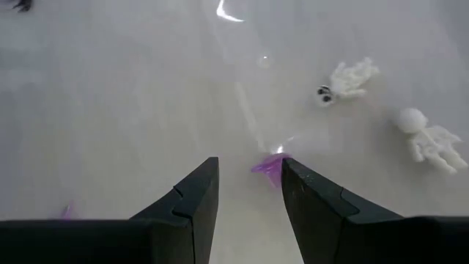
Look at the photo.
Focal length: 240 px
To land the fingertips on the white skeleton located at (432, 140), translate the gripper 8.4 cm right, 1.2 cm up and 0.9 cm forward.
